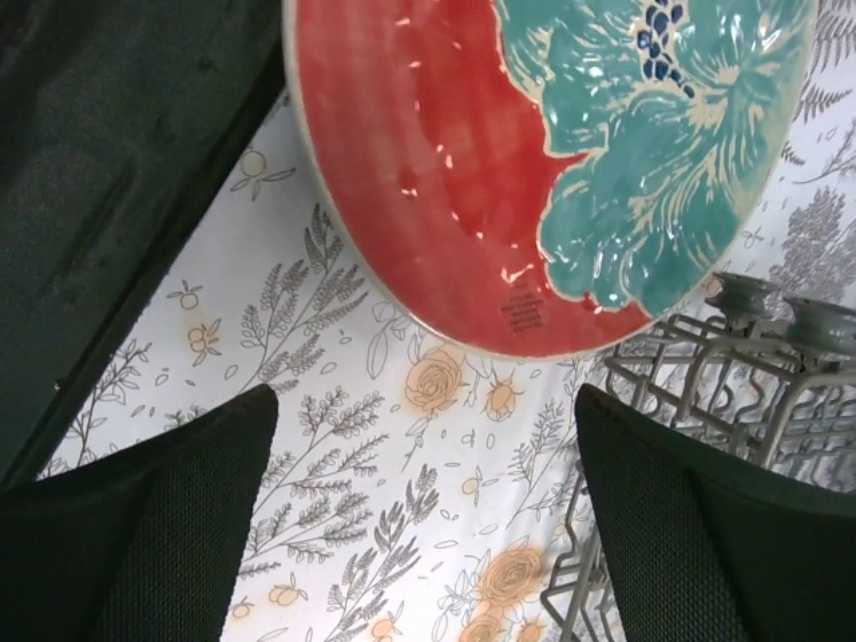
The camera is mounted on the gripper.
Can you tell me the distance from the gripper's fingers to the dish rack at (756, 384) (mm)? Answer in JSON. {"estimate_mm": 271}
